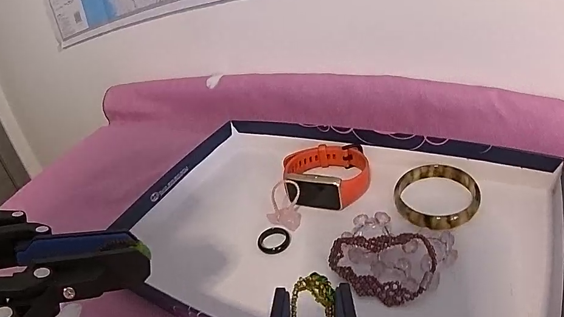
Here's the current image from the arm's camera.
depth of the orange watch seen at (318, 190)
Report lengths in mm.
Maybe 259 mm.
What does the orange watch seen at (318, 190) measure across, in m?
Something like 0.061 m.
